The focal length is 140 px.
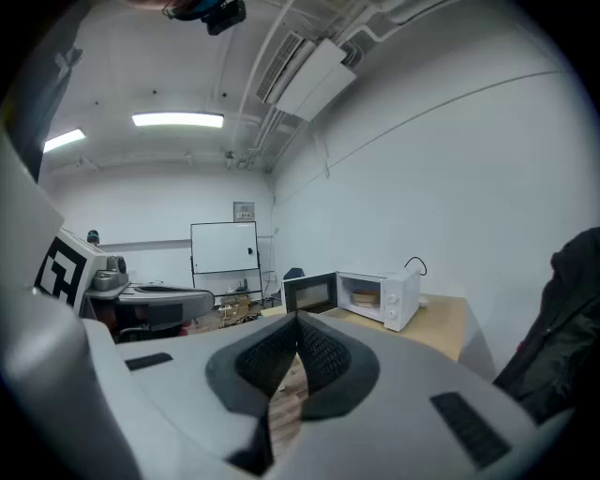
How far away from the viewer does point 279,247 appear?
2.778 metres

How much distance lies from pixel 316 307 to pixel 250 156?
2874 millimetres

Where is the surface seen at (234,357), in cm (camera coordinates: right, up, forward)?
(-2.8, -5.0, 4.7)

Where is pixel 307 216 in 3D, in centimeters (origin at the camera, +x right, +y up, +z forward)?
(10.0, 35.9, 201.6)

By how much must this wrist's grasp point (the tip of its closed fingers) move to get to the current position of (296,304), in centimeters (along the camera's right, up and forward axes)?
(-1.1, -29.0, 62.4)

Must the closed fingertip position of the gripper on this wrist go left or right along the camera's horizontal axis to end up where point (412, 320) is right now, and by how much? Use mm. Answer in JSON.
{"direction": "right", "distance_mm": 562}

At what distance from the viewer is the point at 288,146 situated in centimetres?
238.2

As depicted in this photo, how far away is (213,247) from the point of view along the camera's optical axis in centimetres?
214.8

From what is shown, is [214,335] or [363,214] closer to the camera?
[214,335]

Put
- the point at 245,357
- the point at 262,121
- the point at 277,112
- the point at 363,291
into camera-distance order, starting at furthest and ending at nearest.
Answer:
the point at 262,121 > the point at 277,112 > the point at 363,291 > the point at 245,357

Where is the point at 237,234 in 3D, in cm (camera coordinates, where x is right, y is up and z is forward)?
(-108.0, 10.6, 233.1)

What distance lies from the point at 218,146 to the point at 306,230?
2343mm

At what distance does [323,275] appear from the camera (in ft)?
2.612

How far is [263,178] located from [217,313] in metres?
2.913

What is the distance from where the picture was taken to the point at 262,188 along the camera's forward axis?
9.687ft

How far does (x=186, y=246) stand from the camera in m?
2.188

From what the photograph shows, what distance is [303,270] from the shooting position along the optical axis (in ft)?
6.981

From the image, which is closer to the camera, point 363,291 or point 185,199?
point 363,291

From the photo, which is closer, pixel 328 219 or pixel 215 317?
pixel 328 219

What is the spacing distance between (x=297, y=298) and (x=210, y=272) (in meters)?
2.017

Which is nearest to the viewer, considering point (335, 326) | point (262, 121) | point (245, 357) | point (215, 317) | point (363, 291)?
point (245, 357)

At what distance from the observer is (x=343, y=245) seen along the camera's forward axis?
4.840ft

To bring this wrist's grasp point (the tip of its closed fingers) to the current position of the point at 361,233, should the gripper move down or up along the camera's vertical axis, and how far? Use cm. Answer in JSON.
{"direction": "up", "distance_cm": 12.1}

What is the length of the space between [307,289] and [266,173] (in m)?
3.004

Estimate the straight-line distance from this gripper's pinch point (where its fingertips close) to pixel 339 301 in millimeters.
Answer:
829

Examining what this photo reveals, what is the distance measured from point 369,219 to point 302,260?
121.7cm

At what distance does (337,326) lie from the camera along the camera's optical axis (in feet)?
0.282
